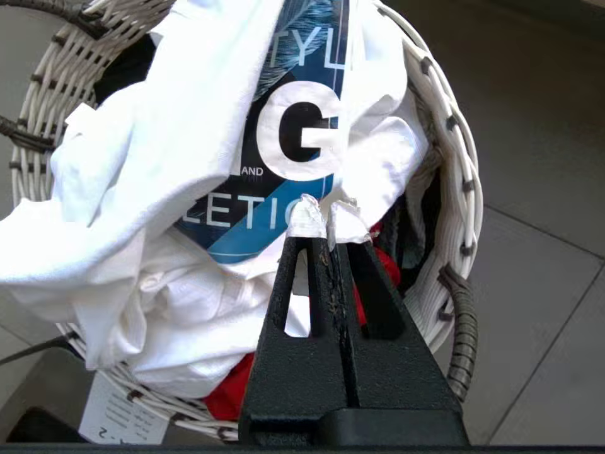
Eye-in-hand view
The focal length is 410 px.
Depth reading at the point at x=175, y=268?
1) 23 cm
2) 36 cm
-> 1) 23 cm
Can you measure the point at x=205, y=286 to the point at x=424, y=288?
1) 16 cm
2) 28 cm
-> 1) 16 cm
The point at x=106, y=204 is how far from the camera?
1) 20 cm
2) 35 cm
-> 1) 20 cm
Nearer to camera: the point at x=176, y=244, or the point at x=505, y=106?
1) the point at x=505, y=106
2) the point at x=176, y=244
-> 2) the point at x=176, y=244
